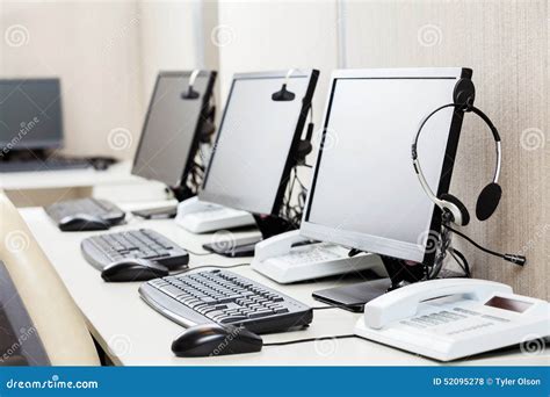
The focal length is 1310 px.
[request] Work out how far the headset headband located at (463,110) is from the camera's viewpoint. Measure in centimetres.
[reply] 210.7 cm
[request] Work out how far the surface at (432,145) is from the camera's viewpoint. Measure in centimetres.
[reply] 213.8 cm
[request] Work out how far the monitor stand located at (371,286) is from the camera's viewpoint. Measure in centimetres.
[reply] 231.7 cm
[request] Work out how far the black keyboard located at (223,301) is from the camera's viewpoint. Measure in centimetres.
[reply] 214.3 cm
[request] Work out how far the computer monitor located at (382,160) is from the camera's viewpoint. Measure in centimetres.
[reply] 225.7 cm
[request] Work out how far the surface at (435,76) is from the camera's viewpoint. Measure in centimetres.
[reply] 217.4 cm
